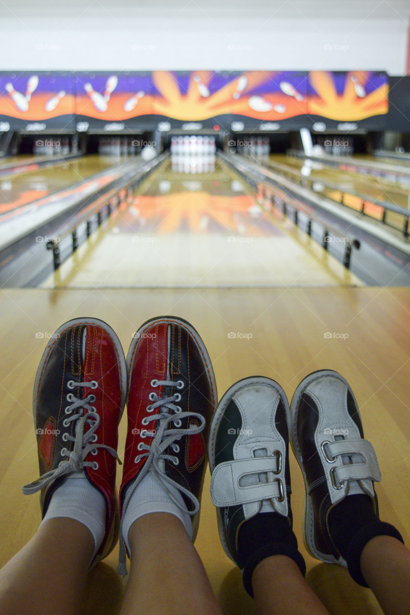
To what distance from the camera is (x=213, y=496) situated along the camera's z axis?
71 centimetres

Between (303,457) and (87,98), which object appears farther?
(87,98)

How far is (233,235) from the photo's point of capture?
266 cm

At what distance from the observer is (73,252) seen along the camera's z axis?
2.29 metres

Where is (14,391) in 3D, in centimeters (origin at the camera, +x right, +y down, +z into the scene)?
(-43, 19, 106)

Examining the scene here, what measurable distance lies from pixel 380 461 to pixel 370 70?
708 centimetres

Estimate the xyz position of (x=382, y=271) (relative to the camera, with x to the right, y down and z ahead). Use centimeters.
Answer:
(80, -16, 214)

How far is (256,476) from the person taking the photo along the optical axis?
715 mm

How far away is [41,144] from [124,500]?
24.4 feet

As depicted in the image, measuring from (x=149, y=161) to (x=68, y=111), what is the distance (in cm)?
170

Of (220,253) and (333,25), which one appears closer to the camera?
(220,253)

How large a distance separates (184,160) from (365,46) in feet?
9.88

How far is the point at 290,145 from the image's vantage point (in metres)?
7.49

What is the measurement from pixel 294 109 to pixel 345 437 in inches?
269

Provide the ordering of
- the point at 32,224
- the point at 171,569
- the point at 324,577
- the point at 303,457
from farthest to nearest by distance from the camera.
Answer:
the point at 32,224 > the point at 303,457 > the point at 324,577 > the point at 171,569

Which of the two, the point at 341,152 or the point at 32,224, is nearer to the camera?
the point at 32,224

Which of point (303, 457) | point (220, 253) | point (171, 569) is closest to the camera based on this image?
point (171, 569)

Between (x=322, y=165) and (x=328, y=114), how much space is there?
49.4 inches

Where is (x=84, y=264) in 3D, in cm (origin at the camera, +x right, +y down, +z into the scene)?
(-54, -19, 212)

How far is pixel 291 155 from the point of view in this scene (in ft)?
23.5

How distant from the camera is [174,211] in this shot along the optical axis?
334cm

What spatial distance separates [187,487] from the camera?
728 millimetres

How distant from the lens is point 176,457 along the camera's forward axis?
753 mm
